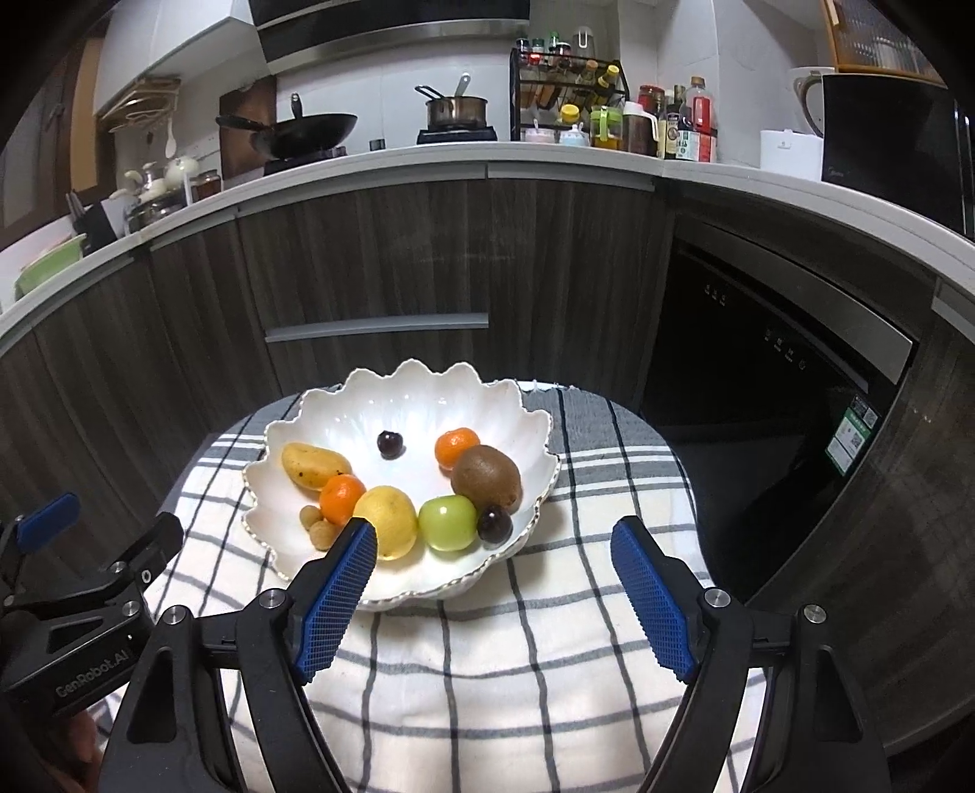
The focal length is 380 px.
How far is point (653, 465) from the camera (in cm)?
38.1
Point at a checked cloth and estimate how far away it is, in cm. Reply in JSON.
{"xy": [529, 681], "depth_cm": 21.6}
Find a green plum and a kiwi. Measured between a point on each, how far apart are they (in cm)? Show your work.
Green plum: at (448, 518), depth ≈ 27.8 cm
Kiwi: at (485, 474), depth ≈ 30.3 cm
Offset in the image plane ≈ 4.1 cm
Depth offset = 30.3 - 27.8 = 2.5 cm
Distance = sqrt(offset in the image plane^2 + depth offset^2) = sqrt(4.1^2 + 2.5^2) = 4.8 cm
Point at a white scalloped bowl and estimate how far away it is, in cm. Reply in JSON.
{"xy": [421, 403], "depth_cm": 41.6}
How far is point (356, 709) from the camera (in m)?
0.19
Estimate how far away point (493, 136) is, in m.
0.72
